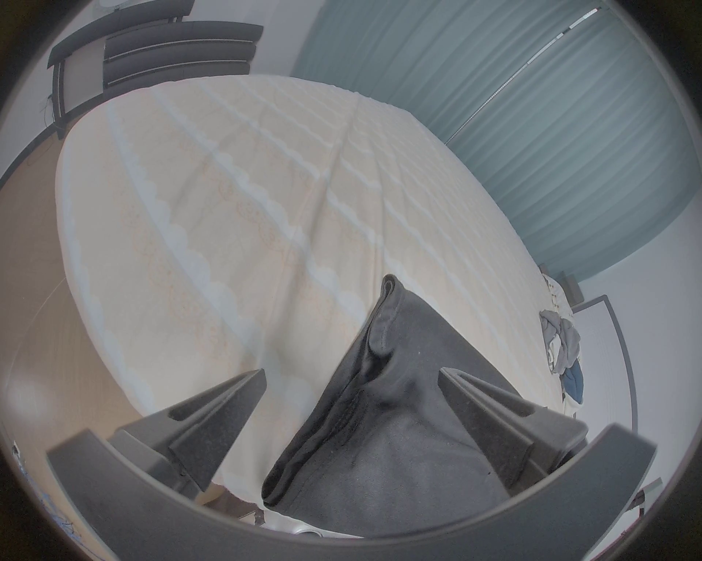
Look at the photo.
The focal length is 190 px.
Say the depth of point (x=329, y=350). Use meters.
The range from the camera to point (x=329, y=350) is 0.123 m.

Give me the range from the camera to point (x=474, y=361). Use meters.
The z-distance from the camera to point (x=474, y=361) is 0.184 m.

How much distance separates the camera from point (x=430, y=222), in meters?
The distance between the camera and point (x=430, y=222) comes out to 0.283 m.

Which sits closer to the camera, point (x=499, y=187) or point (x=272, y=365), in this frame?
When point (x=499, y=187) and point (x=272, y=365) are compared by distance to the camera, the closer is point (x=272, y=365).

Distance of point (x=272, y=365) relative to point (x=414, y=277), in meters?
Taking depth into account, point (x=414, y=277) and point (x=272, y=365) are 0.165 m apart.

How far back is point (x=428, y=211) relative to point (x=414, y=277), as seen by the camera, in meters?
Compared with point (x=414, y=277), point (x=428, y=211) is farther from the lens by 0.092 m.

